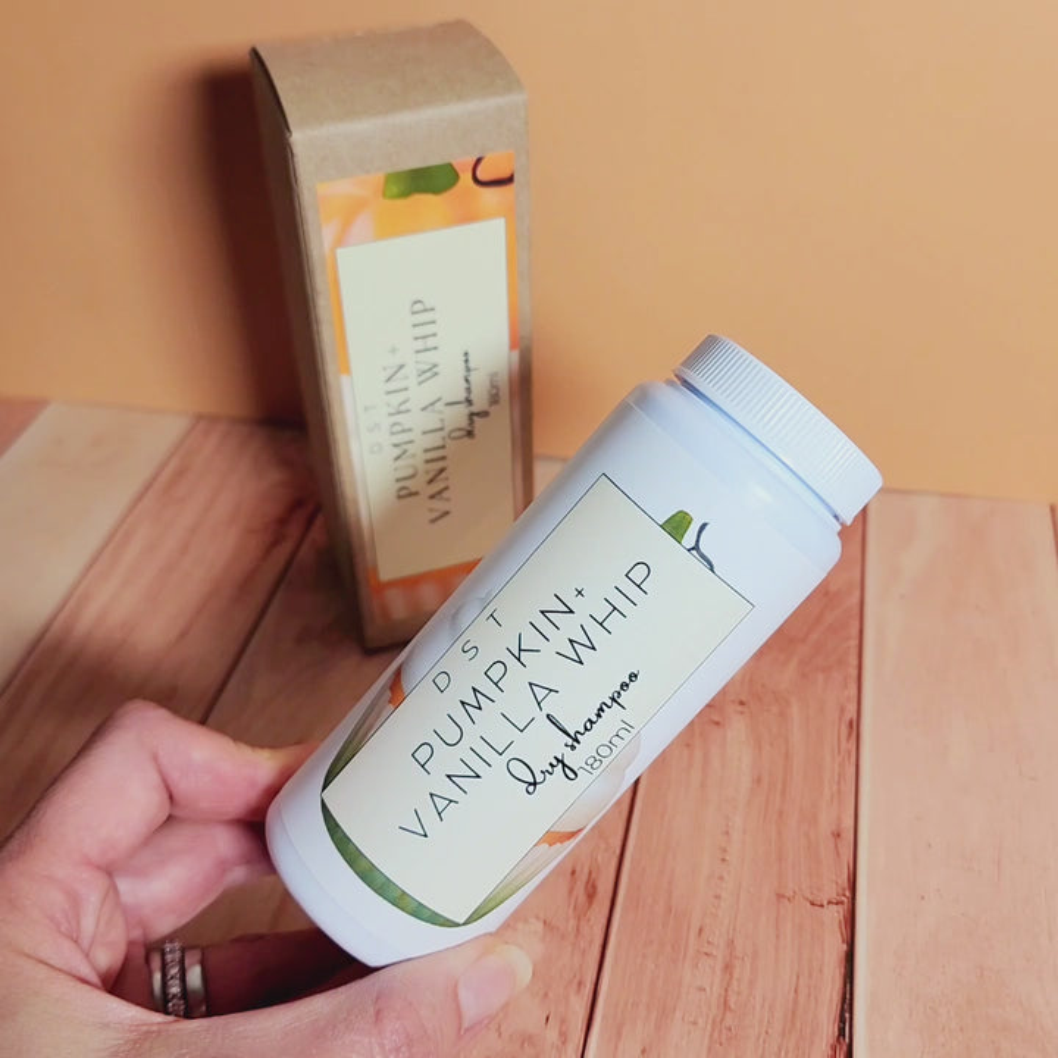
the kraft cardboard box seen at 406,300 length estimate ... 14 cm
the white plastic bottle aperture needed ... 5 cm
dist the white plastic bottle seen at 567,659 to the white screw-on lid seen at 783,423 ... 6 cm
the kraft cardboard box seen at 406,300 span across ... 6 cm
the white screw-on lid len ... 4 cm
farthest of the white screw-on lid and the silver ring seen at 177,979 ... the silver ring
